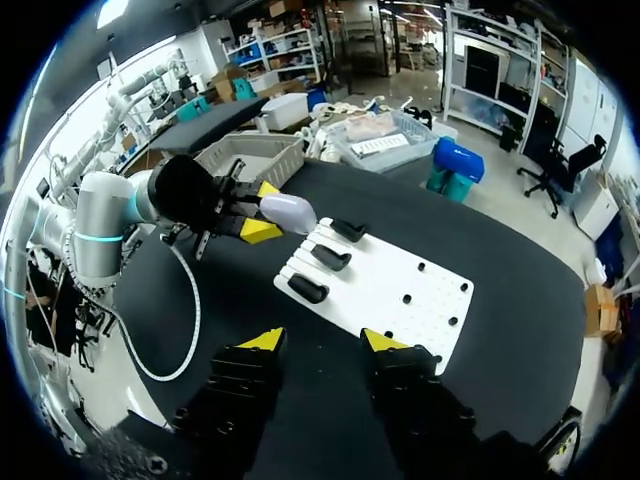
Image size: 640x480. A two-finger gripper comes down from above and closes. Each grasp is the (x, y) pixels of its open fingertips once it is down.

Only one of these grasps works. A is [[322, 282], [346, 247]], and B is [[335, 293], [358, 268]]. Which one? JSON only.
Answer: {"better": "A", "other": "slips"}

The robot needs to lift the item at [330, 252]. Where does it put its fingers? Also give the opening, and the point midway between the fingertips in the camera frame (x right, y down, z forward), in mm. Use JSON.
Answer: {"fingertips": [[323, 274], [338, 251]], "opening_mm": 48, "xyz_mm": [12, 18, 336]}

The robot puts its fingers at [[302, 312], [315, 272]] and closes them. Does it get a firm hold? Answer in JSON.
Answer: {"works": true}

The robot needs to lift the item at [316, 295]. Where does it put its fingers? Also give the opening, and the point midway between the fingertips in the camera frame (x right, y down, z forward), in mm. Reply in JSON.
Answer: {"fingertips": [[301, 306], [319, 280]], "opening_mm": 49, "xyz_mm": [-21, 63, 312]}

